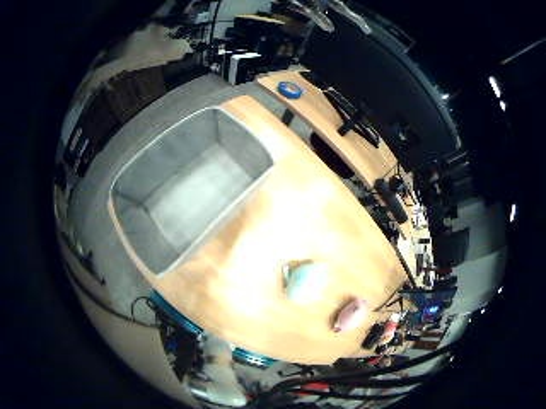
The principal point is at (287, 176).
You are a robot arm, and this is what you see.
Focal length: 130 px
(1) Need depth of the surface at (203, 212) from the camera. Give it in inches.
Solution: 12.6 in.
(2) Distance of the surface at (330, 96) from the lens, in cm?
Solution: Its depth is about 61.9 cm.
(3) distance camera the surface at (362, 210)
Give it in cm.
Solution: 54.6 cm, roughly.
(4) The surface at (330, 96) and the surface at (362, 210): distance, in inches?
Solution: I'd say 25.7 in.
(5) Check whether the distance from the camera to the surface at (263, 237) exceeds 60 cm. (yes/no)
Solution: no
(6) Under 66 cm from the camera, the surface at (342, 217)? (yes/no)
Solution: yes
